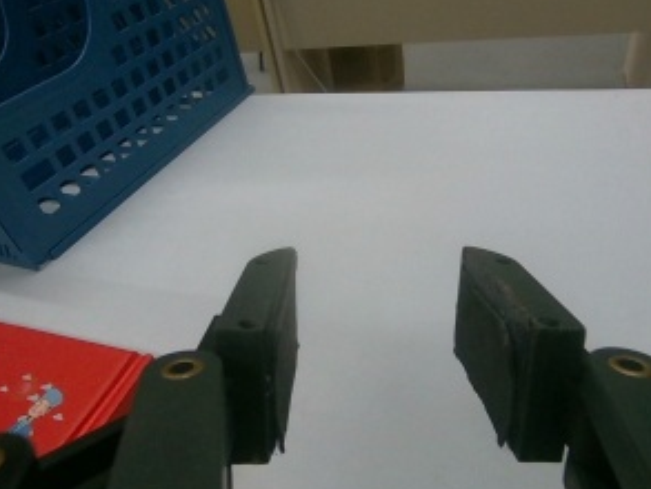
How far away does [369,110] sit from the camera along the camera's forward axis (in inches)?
15.42

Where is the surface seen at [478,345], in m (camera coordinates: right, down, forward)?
(0.028, 0.018, 0.087)

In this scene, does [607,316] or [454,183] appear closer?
[607,316]

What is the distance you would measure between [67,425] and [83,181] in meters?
0.211

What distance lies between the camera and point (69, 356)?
167mm

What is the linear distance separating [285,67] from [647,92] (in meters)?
1.529

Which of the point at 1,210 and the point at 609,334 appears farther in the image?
the point at 1,210

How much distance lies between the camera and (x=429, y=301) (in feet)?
0.726

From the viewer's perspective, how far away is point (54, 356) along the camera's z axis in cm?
16.8

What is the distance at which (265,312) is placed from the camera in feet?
0.256

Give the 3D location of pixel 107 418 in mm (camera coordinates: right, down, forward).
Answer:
(-66, 53, 145)

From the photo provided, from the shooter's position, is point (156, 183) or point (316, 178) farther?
point (156, 183)

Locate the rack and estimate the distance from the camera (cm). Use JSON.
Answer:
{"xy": [32, 132], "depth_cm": 28.2}

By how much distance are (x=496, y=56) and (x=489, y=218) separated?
7.142 feet

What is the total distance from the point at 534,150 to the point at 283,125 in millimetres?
195

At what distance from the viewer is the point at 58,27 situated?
37.5cm

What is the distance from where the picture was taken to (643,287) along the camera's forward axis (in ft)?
0.676

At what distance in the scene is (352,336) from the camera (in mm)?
213
